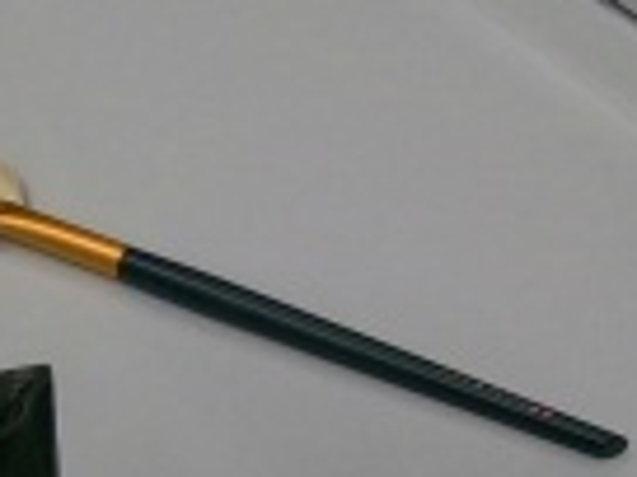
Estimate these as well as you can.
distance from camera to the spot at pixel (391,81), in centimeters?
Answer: It's about 28.1 centimeters away.
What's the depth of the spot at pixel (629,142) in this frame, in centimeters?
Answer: 26.4 centimeters from the camera.
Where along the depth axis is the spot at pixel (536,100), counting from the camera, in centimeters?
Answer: Approximately 27.6 centimeters.
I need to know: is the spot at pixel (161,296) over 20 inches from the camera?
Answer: no
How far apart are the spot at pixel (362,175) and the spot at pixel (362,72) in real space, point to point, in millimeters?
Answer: Close to 45 millimeters.
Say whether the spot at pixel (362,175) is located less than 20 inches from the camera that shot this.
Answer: yes
